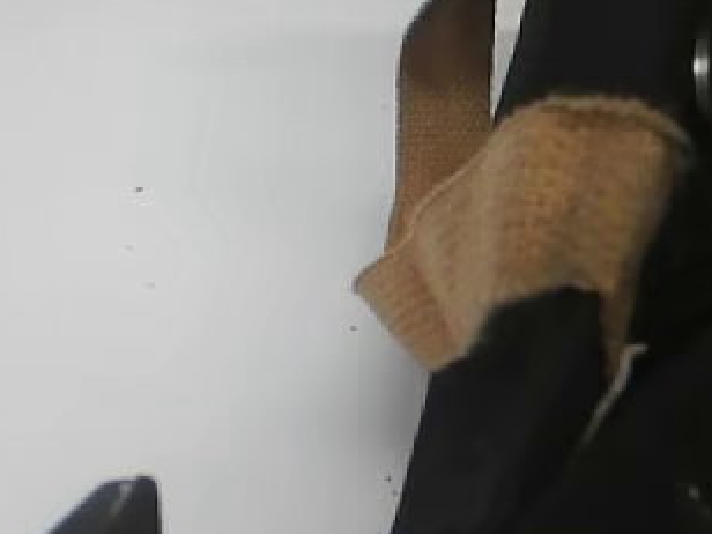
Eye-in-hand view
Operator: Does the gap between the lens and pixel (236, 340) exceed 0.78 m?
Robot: no
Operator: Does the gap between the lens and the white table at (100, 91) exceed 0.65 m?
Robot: no
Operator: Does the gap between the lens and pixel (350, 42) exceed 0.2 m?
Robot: yes
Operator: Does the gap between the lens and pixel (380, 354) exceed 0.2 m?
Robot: yes
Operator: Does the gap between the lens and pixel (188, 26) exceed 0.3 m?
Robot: yes
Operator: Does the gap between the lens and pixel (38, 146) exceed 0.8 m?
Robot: no
